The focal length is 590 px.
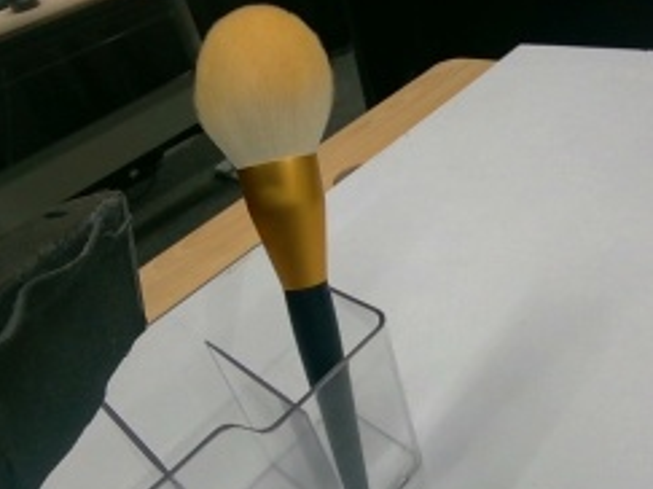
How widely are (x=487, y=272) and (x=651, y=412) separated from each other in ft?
0.39

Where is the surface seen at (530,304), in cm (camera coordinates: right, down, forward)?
(10.9, 3.2, 30.3)

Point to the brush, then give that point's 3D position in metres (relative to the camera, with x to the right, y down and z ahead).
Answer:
(264,87), at (-0.019, -0.049, 0.184)

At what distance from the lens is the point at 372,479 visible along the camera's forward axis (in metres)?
0.22

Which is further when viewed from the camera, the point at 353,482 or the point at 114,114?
the point at 114,114

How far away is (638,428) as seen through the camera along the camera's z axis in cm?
23.1

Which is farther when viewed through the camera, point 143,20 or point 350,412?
point 143,20

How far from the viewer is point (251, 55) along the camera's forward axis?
0.599 ft

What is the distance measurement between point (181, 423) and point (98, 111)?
1.64 metres

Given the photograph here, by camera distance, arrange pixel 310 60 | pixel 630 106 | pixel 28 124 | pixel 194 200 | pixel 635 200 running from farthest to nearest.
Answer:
1. pixel 194 200
2. pixel 28 124
3. pixel 630 106
4. pixel 635 200
5. pixel 310 60

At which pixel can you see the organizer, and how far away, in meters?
(245, 455), 0.171 meters

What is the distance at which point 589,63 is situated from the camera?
1.707 ft

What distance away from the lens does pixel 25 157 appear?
5.216 feet

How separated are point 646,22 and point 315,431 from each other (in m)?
0.95

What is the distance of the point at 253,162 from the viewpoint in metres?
0.20

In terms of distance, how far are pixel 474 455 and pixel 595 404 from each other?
0.06 m

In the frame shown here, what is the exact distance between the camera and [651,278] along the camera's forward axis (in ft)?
0.97

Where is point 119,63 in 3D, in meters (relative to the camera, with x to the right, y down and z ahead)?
(-0.581, -0.514, 1.694)

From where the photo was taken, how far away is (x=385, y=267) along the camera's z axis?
361mm
